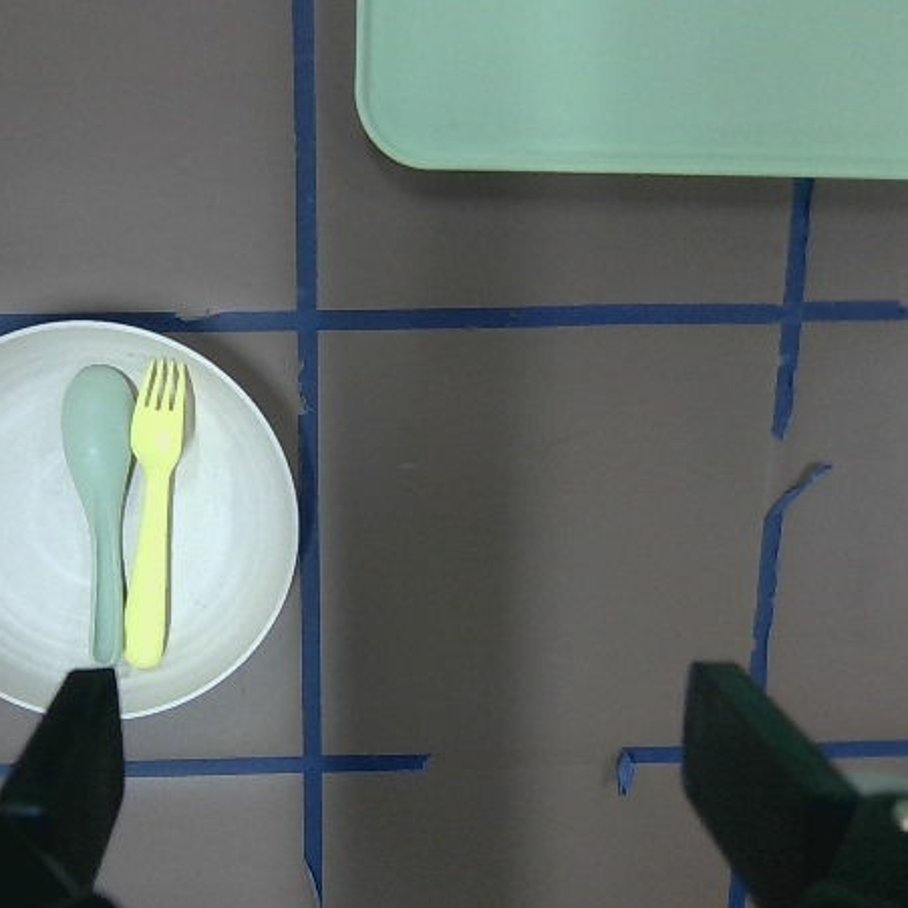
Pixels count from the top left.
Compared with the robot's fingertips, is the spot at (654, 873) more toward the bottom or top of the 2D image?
Bottom.
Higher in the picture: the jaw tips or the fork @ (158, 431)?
The fork @ (158, 431).
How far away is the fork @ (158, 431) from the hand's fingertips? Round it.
Approximately 31 cm.
